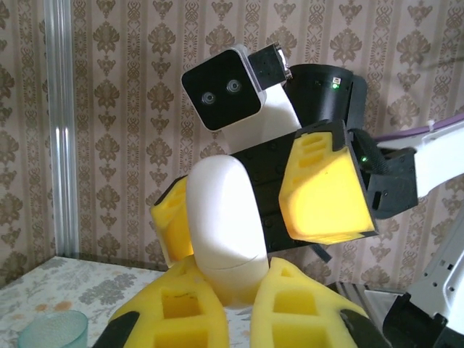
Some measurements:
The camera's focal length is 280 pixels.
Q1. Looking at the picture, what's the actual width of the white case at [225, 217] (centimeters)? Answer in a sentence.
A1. Side to side, the width of the white case at [225, 217] is about 2.0 cm.

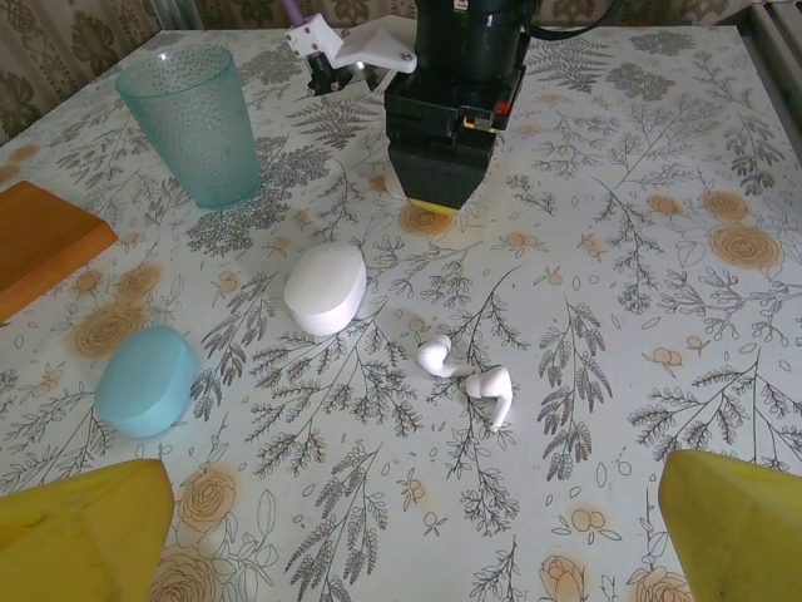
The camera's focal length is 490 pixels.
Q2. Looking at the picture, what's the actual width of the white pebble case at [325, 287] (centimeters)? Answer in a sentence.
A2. Side to side, the width of the white pebble case at [325, 287] is about 4.5 cm.

